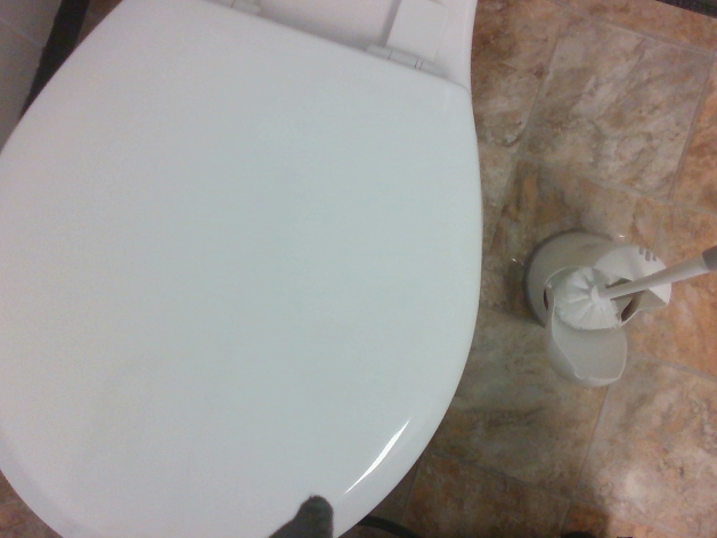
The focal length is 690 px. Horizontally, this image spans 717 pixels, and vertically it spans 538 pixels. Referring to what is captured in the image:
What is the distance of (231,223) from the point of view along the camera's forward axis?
1.526ft

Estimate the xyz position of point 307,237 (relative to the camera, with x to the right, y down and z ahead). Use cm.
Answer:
(-3.4, -2.1, 46.3)

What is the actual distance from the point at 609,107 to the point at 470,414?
1.555 ft

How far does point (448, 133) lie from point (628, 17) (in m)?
0.652

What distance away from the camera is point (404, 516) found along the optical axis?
96.6cm

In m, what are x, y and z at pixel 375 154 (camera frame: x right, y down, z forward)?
(0.012, -0.079, 0.475)

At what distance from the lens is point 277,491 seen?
44.9cm

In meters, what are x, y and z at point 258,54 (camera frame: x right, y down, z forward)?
(-0.070, -0.150, 0.483)

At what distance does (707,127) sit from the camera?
97.6 cm

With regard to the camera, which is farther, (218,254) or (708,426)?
(708,426)

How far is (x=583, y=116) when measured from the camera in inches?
38.52

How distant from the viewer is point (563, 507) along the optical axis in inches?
37.94

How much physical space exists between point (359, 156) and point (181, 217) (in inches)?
5.01

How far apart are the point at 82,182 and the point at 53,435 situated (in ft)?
0.552

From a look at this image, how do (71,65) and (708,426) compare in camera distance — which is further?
(708,426)

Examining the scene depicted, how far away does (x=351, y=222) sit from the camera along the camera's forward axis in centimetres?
46.5

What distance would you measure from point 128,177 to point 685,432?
32.80 inches

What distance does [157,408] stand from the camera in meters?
0.453

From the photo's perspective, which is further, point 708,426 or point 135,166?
point 708,426

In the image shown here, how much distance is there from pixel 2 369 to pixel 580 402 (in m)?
0.754

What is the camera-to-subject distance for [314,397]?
1.479 ft
